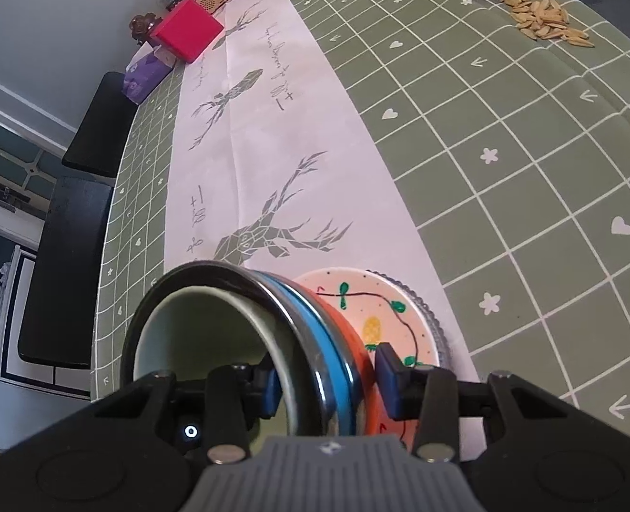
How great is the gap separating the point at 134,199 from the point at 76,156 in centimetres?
31.9

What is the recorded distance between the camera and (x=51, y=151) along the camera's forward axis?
1.15 m

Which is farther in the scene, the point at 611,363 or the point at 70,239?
the point at 70,239

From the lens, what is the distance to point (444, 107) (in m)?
0.27

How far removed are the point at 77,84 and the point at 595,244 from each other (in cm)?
146.4

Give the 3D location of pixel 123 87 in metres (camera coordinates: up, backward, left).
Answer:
(0.465, -0.800, 0.530)

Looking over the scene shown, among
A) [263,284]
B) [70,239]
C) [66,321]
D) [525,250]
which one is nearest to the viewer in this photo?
[263,284]

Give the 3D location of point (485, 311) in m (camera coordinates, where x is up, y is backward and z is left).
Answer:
(-0.033, -0.197, -0.103)

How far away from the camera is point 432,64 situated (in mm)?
291

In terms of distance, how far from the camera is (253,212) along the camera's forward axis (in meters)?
0.35

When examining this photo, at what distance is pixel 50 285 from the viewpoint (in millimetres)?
528

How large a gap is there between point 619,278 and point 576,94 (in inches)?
5.79

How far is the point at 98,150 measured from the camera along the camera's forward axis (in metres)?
0.76

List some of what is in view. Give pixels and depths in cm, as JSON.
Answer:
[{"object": "purple tissue pack", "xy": [147, 73], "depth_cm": 77.3}, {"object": "grey ridged plate", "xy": [435, 326], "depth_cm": 19.0}, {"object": "red box", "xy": [187, 31], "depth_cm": 65.4}, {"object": "pale green bowl", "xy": [214, 326], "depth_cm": 15.9}, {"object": "blue bowl", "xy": [323, 332], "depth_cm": 12.0}, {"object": "painted plate", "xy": [385, 298], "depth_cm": 21.1}]

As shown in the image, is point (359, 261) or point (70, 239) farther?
point (70, 239)

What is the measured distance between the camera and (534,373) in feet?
0.55

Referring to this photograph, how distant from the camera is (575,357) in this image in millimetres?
155

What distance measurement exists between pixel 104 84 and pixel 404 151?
100.3cm
